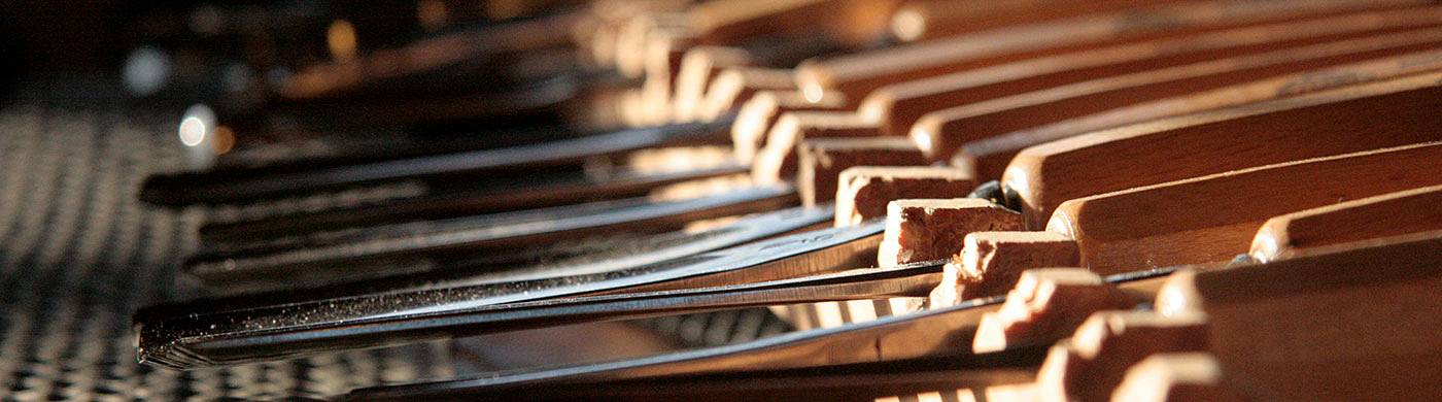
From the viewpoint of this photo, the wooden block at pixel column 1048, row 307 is 6.8 in away.
